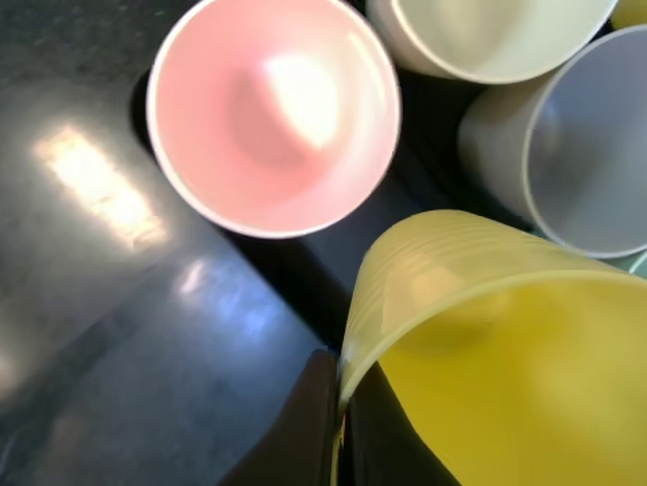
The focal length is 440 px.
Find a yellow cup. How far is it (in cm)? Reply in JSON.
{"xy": [530, 365], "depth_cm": 13.3}
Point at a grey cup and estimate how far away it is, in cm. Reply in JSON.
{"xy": [609, 135], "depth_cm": 18.3}
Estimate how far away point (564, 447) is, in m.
0.11
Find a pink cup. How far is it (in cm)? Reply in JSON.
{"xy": [274, 115], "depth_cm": 21.4}
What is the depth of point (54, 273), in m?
0.23
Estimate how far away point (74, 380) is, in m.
0.24
